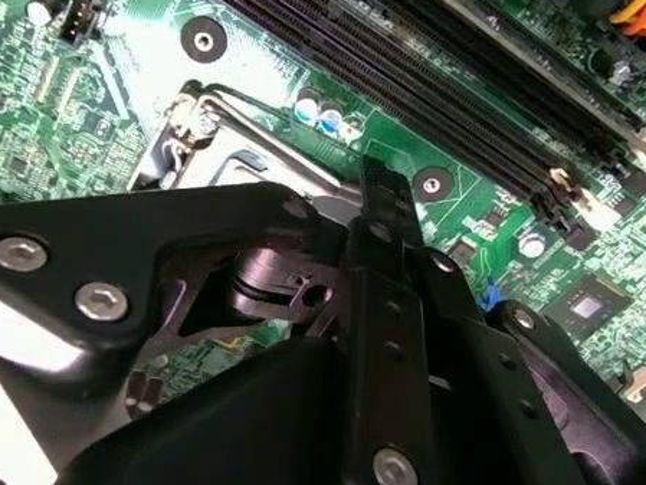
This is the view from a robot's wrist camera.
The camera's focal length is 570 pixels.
Q1. what depth is point (645, 46) at
No need to be exact.
A1. roughly 12 cm

Q2. what depth is point (91, 88) at
No need to be exact.
A2. roughly 15 cm

Q3. what depth is point (428, 313) at
No need to be exact.
A3. roughly 11 cm

Q4. what depth is point (636, 308) at
No need to be exact.
A4. roughly 19 cm

Q5. what depth is point (504, 249) at
No need to be exact.
A5. roughly 18 cm

